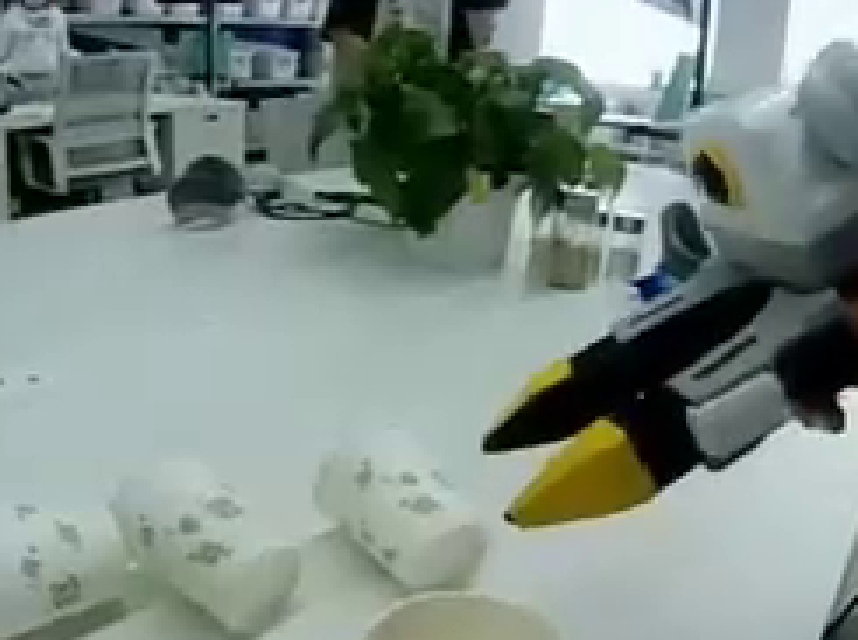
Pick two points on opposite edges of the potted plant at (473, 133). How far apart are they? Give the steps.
Actual size ≈ 31.2 cm
Edge pixels: (378, 39), (549, 209)
Size in pixels = √((549 − 378)² + (209 − 39)²) = 241 px
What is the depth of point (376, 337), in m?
0.72
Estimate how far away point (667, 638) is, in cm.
36.0
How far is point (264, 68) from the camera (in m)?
5.84
